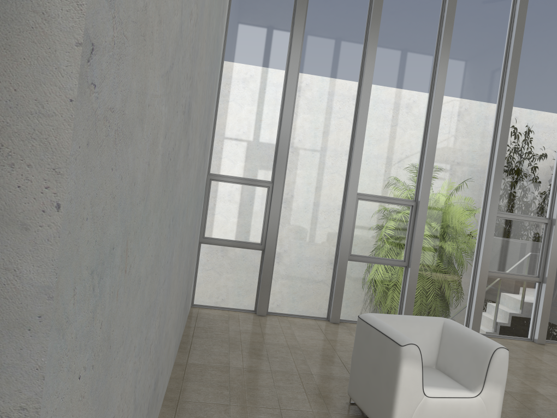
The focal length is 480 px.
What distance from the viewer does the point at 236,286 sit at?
5.93m

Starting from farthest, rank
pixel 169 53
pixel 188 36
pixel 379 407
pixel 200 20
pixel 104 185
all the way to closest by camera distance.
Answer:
1. pixel 379 407
2. pixel 200 20
3. pixel 188 36
4. pixel 169 53
5. pixel 104 185

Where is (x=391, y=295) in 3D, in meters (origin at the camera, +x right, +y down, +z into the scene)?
(1.44, 1.09, 6.14)

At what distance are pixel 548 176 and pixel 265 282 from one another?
154 inches

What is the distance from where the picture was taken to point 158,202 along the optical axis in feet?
6.05

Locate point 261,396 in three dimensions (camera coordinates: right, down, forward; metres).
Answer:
(-0.12, 1.39, 3.60)

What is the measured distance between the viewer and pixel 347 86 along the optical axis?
19.5 feet

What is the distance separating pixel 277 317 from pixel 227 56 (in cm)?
319

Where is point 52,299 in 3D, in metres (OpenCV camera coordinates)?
(-0.36, 0.14, 0.77)

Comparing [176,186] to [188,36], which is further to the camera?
[176,186]

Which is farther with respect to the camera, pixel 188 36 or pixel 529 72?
pixel 529 72

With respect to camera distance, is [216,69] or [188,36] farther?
[216,69]

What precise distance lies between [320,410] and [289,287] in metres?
2.56

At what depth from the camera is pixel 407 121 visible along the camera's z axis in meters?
6.04

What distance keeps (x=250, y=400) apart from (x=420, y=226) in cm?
339

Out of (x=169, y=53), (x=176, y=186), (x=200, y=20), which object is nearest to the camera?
(x=169, y=53)

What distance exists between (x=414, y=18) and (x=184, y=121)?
181 inches

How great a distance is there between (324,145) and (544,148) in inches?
114

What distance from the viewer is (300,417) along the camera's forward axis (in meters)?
3.34

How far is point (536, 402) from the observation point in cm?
419

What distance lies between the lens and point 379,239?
6.08 meters

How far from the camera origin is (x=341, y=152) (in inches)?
235

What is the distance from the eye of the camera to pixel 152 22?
4.22 feet
